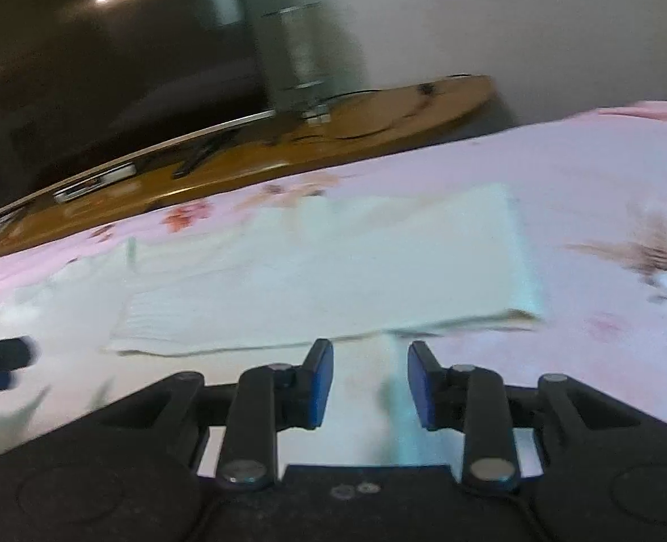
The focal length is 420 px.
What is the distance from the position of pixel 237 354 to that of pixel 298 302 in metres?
0.053

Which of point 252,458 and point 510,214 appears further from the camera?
point 510,214

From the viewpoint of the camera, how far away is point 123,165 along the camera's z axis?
0.949 meters

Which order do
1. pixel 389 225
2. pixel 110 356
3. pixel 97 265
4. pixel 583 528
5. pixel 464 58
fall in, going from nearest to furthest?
pixel 583 528
pixel 110 356
pixel 389 225
pixel 97 265
pixel 464 58

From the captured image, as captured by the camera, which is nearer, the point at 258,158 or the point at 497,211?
the point at 497,211

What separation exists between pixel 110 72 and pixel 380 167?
760mm

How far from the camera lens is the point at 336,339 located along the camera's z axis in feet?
0.783

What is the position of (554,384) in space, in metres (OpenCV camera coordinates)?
(0.049, 0.026, 0.084)

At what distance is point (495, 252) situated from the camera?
0.878 ft

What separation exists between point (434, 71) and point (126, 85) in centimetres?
76.4

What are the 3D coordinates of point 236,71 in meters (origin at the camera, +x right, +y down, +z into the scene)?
(-0.209, -0.409, 0.798)

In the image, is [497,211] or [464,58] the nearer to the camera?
[497,211]

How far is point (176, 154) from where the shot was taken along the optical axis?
941 millimetres

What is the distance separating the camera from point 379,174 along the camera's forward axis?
1.321ft

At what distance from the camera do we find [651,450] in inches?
2.00

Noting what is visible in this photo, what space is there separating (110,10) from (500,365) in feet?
3.242

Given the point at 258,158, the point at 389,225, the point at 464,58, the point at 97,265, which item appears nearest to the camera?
the point at 389,225

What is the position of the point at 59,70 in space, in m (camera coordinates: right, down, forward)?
(-0.678, -0.467, 0.785)

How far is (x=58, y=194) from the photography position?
98.6 cm

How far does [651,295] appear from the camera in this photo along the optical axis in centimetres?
19.7

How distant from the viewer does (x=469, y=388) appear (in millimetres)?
89

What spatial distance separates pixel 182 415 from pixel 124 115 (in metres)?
0.985

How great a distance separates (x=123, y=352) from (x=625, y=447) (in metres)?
0.299
